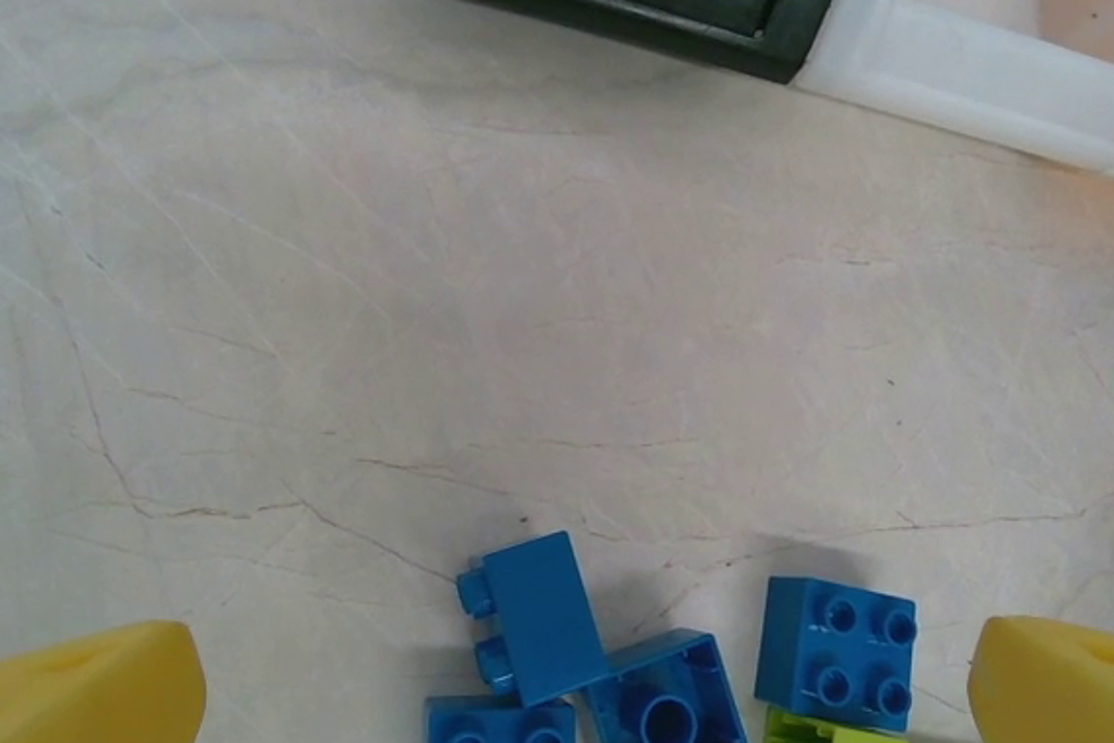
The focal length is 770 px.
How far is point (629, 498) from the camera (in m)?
0.201
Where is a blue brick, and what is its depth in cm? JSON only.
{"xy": [665, 712], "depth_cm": 17.2}
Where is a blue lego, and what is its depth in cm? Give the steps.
Pixel: (835, 647)
Edges: (760, 642), (910, 662)
Size in the image = √((910 − 760)² + (662 − 642)²) = 151 px
True size ≈ 3.6 cm
Depth = focal length × true size / size in the image = 770 × 3.6 / 151 = 18.4 cm
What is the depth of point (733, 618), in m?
0.200
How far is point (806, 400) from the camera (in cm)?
22.1
